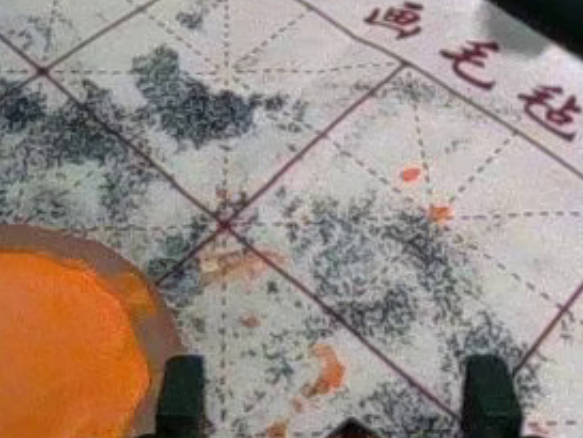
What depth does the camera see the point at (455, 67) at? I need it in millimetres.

approx. 321 mm

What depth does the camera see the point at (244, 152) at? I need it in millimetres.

approx. 299 mm

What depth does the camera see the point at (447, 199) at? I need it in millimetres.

approx. 288 mm

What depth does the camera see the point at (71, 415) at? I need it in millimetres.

approx. 230 mm

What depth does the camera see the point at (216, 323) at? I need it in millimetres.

approx. 263 mm

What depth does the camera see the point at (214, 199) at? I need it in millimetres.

approx. 288 mm

